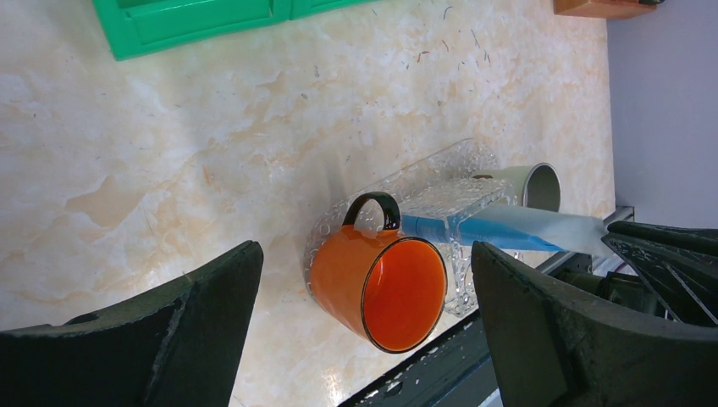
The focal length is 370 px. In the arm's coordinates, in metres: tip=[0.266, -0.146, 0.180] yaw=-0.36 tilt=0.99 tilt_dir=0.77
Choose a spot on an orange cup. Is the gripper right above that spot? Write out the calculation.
Orange cup: pixel (400, 273)
Where the gripper would land: (248, 224)
Error right in the picture ≈ 0.119 m
Error up in the picture ≈ -0.044 m
Picture right, in the arm's axes = (cos(yaw), sin(yaw)) = (cos(-0.36), sin(-0.36)) = (0.936, -0.352)
Picture up, in the arm's axes = (-sin(yaw), cos(yaw)) = (0.352, 0.936)
Move = error right × picture right + error up × picture up = 0.119 × (0.936, -0.352) + (-0.044) × (0.352, 0.936) = (0.096, -0.083) m
Target = tip + move = (0.266, -0.146) + (0.096, -0.083) = (0.362, -0.229) m
Length of the move = √(0.096² + (-0.083)²) = 0.127 m
Lined up (within 0.02 m)? 0.127 ≥ 0.02, so no
